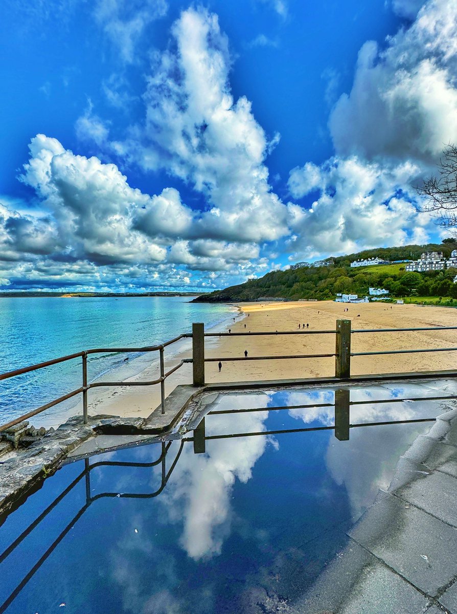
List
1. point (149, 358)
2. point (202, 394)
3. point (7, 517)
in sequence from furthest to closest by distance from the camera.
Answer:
point (149, 358)
point (202, 394)
point (7, 517)

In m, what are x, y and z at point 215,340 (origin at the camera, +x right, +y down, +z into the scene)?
(-1.31, 3.30, 30.27)

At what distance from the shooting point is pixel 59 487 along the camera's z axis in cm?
247

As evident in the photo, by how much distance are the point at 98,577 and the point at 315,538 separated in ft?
4.24

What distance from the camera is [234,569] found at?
1.70 meters

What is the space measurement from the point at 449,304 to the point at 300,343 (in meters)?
42.4

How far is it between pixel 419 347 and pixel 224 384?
2020cm

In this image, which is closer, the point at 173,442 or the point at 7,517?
the point at 7,517

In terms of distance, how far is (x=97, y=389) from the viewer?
1492 cm

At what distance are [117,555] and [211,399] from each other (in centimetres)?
275

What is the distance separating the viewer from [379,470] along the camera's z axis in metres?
2.62

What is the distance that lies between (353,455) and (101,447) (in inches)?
99.2

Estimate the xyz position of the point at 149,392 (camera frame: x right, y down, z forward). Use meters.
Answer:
(-3.31, 3.56, 12.65)

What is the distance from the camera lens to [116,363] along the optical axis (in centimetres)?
2075

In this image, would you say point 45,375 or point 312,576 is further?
point 45,375

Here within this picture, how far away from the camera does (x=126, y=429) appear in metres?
3.45

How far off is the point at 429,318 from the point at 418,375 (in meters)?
35.3

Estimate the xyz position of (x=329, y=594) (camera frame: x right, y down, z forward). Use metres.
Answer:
(0.51, 1.45, 1.53)

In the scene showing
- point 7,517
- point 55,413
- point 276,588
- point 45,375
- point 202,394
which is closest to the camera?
point 276,588

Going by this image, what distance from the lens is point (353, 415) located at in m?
3.82

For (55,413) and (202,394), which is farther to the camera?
(55,413)

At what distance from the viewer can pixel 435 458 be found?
2.81m

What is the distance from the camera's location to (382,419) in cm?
369
